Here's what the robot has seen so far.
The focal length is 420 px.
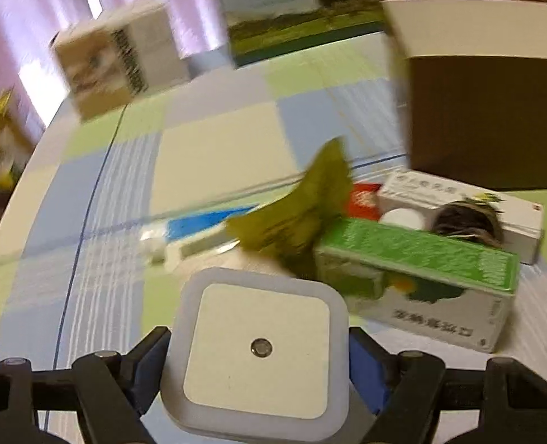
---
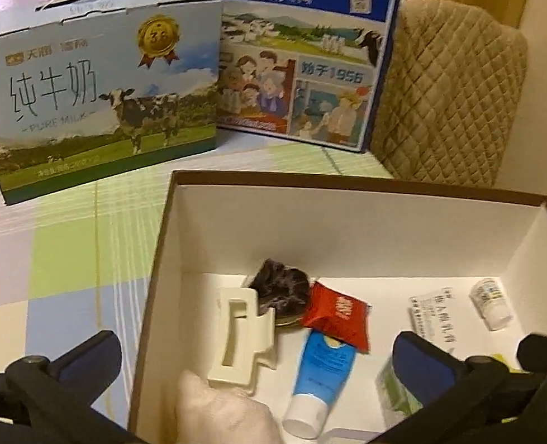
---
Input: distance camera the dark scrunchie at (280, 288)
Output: Approximately 13.3 inches
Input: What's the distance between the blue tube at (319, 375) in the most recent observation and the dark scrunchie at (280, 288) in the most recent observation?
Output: Approximately 3.1 inches
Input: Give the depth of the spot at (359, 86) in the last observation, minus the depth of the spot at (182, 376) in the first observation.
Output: 14.6 inches
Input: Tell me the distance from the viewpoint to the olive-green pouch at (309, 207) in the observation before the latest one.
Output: Approximately 9.3 inches
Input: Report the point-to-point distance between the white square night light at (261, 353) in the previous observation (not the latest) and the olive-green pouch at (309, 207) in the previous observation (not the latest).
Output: Approximately 4.8 inches
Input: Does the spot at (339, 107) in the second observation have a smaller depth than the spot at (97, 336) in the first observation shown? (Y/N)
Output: N
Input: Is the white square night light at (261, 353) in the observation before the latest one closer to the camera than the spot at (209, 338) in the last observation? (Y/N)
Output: Y
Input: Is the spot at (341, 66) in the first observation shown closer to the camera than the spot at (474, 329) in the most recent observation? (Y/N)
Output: N
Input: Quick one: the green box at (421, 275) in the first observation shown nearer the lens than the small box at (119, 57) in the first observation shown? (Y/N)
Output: Y
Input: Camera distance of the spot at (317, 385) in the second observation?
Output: Approximately 11.3 inches
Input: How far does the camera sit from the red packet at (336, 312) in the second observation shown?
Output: Approximately 12.7 inches
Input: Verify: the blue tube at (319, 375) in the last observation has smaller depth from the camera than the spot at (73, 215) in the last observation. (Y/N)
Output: Y
